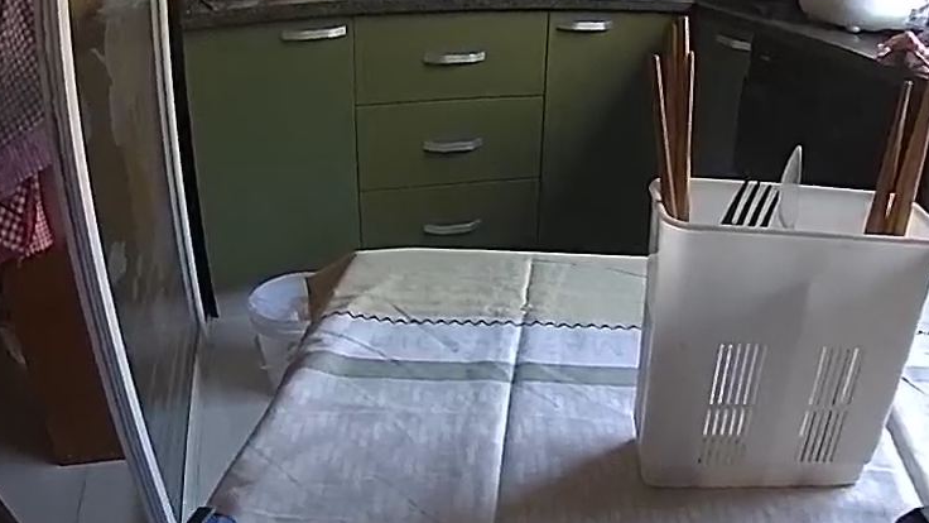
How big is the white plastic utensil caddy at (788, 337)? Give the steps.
Real size ≈ 16.5 cm
Opposite edges: (774, 485), (803, 186)
Size in pixels = √((803 - 774)² + (485 - 186)²) = 300 px
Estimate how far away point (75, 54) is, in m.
0.825
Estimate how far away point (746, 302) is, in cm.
35.9
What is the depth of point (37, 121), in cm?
99.2
